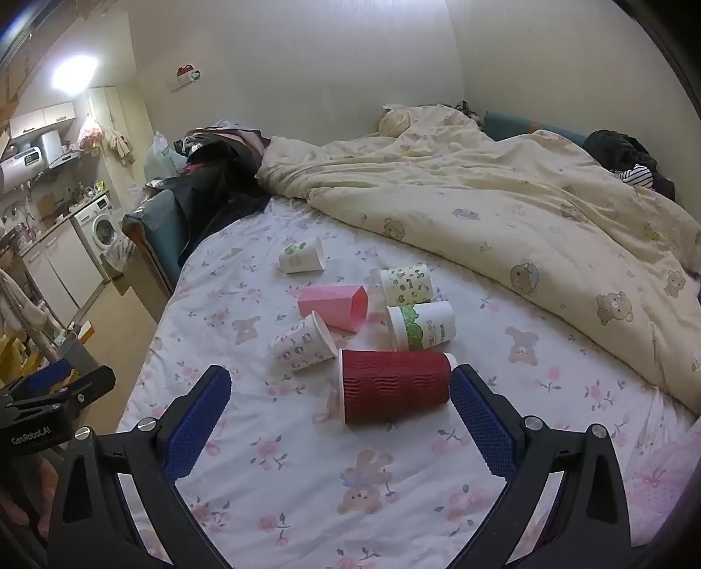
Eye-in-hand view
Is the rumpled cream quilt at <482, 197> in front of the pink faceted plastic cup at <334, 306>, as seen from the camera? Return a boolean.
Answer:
False
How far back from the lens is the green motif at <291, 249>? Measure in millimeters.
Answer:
~520 mm
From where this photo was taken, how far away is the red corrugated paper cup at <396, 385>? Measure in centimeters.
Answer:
~25.2 cm
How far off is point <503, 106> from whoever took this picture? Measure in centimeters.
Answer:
~98.3 cm
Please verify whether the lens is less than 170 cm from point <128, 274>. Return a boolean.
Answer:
True
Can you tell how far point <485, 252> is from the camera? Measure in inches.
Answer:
~15.1 in
